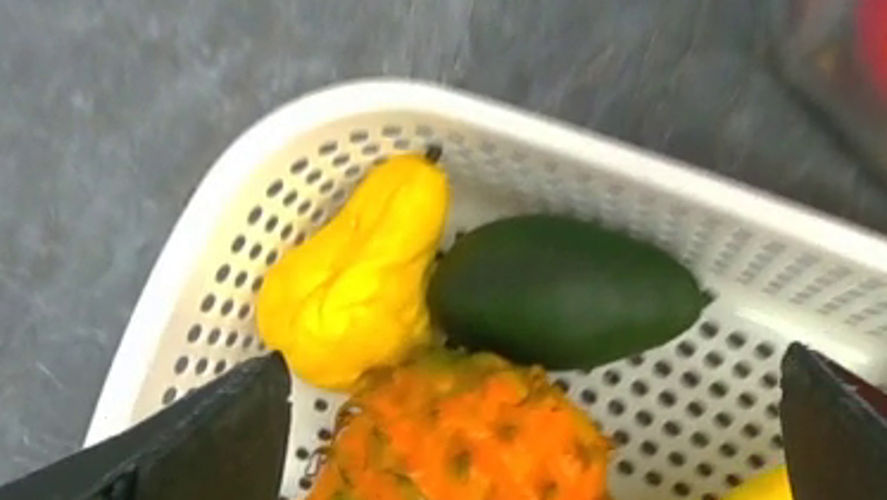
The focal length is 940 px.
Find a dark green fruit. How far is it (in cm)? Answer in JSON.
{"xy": [555, 291], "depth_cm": 33.1}
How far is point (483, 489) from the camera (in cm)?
27.9
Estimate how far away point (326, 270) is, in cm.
33.2
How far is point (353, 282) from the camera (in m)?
0.328
